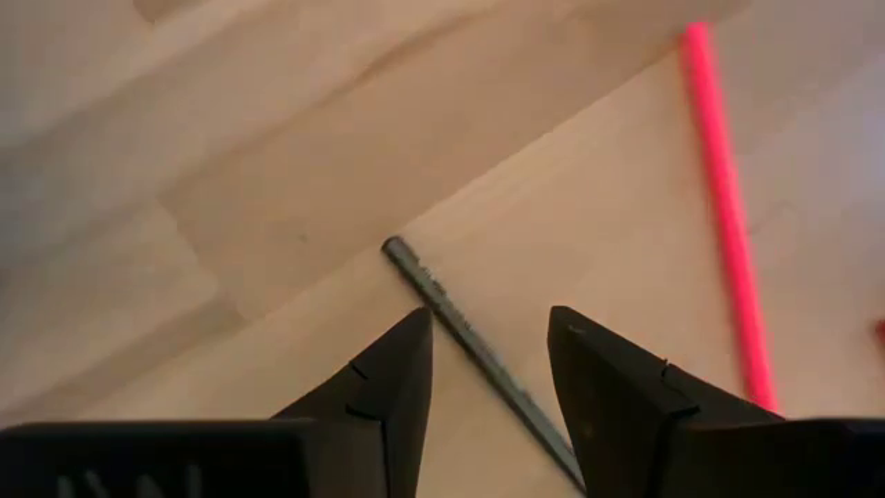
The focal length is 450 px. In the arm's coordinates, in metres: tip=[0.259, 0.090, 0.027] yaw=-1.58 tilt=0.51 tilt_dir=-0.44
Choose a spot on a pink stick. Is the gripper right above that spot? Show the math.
Pink stick: at (699, 56)
Going straight down, the gripper lands at: (455, 325)
Error right in the image ≈ 0.095 m
Error up in the image ≈ 0.100 m
Image right, in the arm's axes = (cos(yaw), sin(yaw)) = (cos(-1.58), sin(-1.58)) = (-0.009, -1.000)
Image up, in the arm's axes = (-sin(yaw), cos(yaw)) = (1.000, -0.009)
Move = error right * image right + error up * image up = 0.095 * (-0.009, -1.000) + 0.100 * (1.000, -0.009) = (0.099, -0.096) m
Target = tip + move = (0.259, 0.090) + (0.099, -0.096) = (0.358, -0.006) m
Length of the move = sqrt(0.099^2 + (-0.096)^2) = 0.138 m
Lined up (within 0.02 m)? 0.138 >= 0.02, so no
